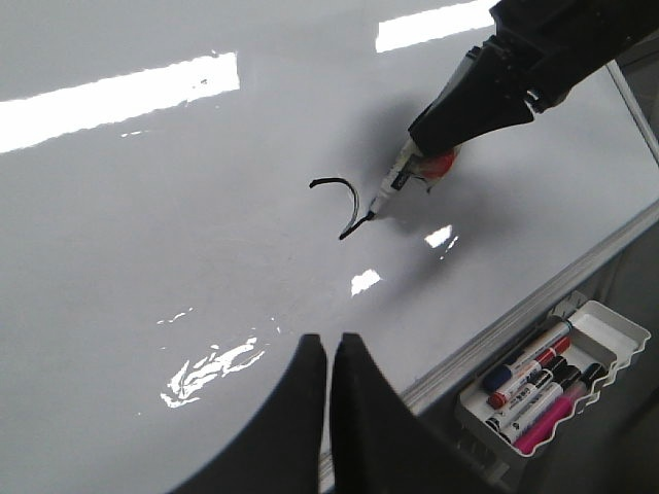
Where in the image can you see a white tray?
[608,334]

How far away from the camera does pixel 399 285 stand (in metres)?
0.37

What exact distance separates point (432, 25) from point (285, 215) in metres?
0.24

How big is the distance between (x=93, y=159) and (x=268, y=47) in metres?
0.15

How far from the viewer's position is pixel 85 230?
27.4 cm

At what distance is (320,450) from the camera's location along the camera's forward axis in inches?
2.74

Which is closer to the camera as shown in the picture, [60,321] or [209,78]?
[60,321]

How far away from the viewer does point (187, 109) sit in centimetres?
32.0

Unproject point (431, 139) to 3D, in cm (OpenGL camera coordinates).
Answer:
(6.7, 5.7, -33.3)

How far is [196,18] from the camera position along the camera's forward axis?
1.105ft

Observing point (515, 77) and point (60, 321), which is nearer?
point (60, 321)

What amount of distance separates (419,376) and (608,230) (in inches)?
11.41

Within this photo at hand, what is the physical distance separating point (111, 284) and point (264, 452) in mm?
232

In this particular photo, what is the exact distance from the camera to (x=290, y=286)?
12.79 inches

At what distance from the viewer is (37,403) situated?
0.809 feet

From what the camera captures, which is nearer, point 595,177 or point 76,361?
point 76,361

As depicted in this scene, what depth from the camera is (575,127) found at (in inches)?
20.99

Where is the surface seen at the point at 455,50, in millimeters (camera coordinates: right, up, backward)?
(113, 158, -459)
